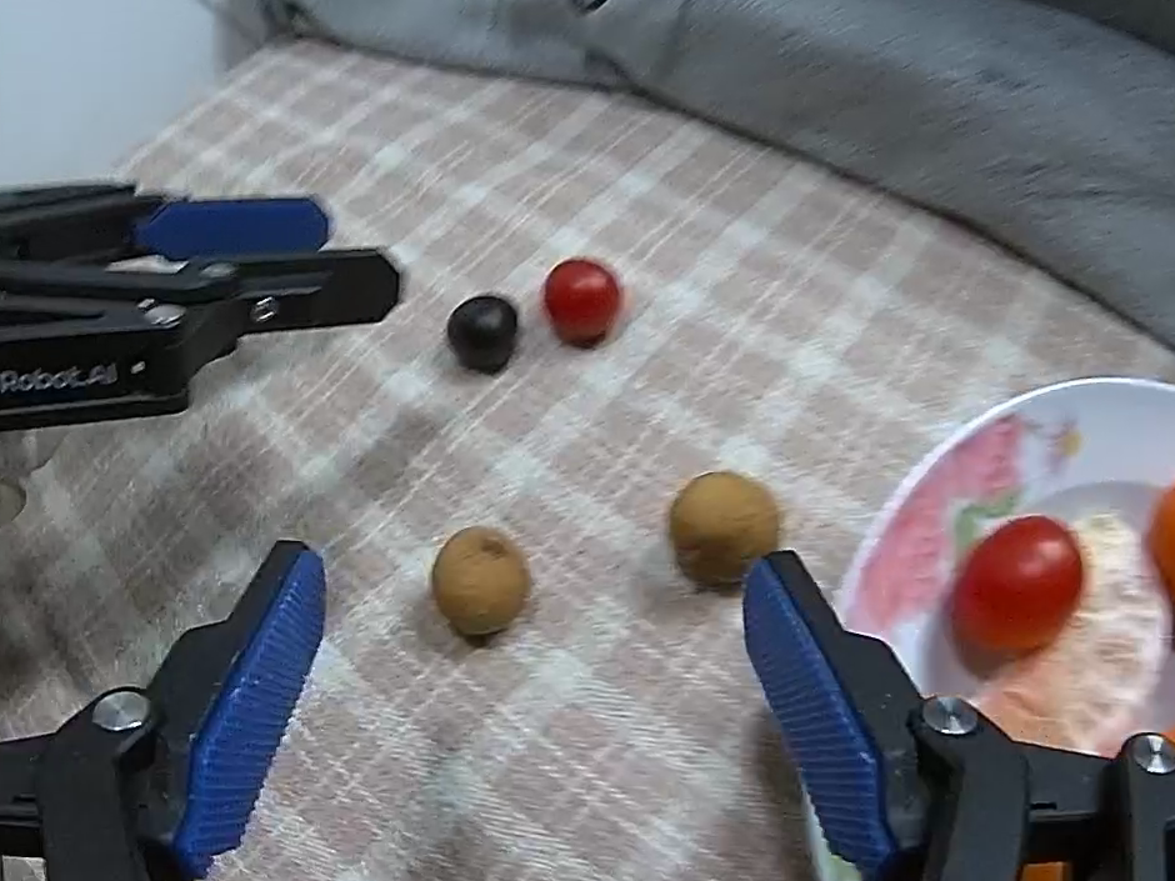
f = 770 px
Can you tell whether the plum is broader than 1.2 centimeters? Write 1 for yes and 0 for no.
1
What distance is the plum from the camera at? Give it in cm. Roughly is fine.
24 centimeters
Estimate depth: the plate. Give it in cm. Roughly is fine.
16 centimeters
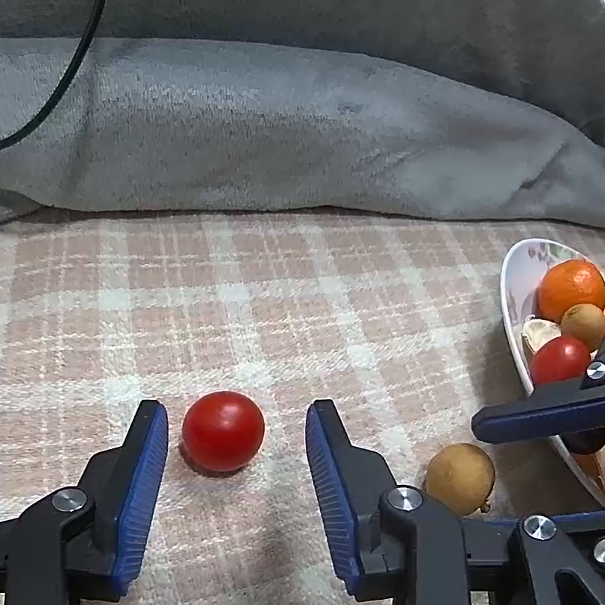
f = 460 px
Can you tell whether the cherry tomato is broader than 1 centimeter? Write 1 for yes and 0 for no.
1
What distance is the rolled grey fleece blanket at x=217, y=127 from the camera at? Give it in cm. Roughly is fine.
19 centimeters
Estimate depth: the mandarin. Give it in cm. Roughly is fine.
19 centimeters
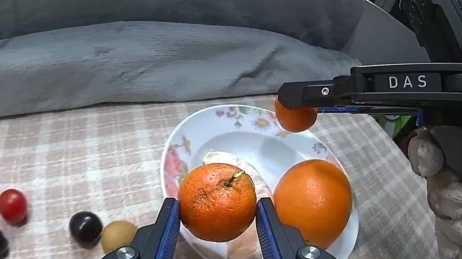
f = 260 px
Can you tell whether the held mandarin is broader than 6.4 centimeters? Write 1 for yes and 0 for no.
0
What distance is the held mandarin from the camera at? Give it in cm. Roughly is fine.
11 centimeters
